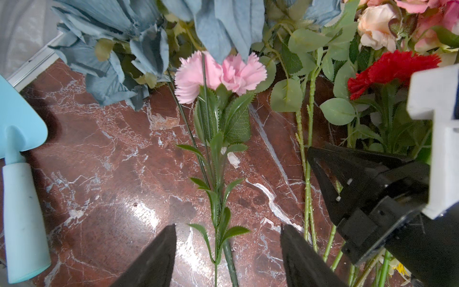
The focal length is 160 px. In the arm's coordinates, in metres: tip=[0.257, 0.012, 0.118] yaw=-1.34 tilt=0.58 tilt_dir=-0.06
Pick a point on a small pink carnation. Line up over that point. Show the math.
Small pink carnation: at (243, 77)
Spot straight below the gripper: (212, 193)
Gap right in the picture ≈ 0.016 m
Gap up in the picture ≈ 0.101 m
Picture right, in the arm's axes = (cos(yaw), sin(yaw)) = (cos(-1.34), sin(-1.34)) = (0.229, -0.973)
Picture up, in the arm's axes = (-sin(yaw), cos(yaw)) = (0.973, 0.229)
Move = gap right * picture right + gap up * picture up = 0.016 * (0.229, -0.973) + 0.101 * (0.973, 0.229) = (0.102, 0.008) m
Goal = tip + move = (0.257, 0.012) + (0.102, 0.008) = (0.359, 0.020) m
Length of the move = sqrt(0.102^2 + 0.008^2) = 0.102 m
Already lined up (within 0.02 m)? 0.102 >= 0.02, so no
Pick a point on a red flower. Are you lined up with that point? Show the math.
Red flower: at (396, 65)
Spot straight below the gripper: (212, 193)
Gap right in the picture ≈ 0.174 m
Gap up in the picture ≈ 0.128 m
Picture right, in the arm's axes = (cos(yaw), sin(yaw)) = (cos(-1.34), sin(-1.34)) = (0.229, -0.973)
Picture up, in the arm's axes = (-sin(yaw), cos(yaw)) = (0.973, 0.229)
Move = gap right * picture right + gap up * picture up = 0.174 * (0.229, -0.973) + 0.128 * (0.973, 0.229) = (0.164, -0.140) m
Goal = tip + move = (0.257, 0.012) + (0.164, -0.140) = (0.421, -0.128) m
Length of the move = sqrt(0.164^2 + (-0.140)^2) = 0.216 m
Lined up (within 0.02 m)? 0.216 >= 0.02, so no
